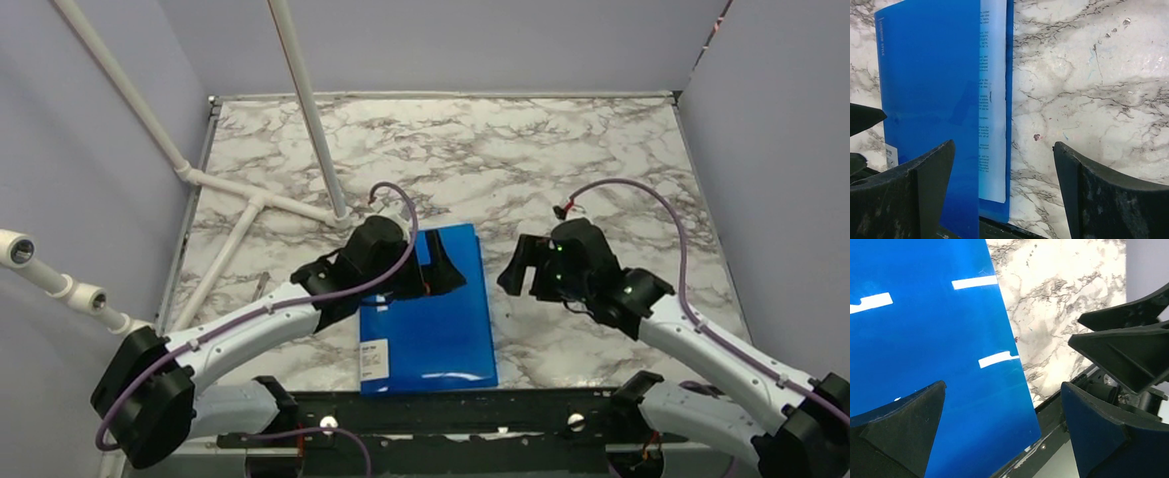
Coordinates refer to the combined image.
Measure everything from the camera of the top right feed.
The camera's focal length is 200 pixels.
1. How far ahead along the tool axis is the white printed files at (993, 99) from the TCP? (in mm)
109 millimetres
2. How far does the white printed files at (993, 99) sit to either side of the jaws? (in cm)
left 1.7 centimetres
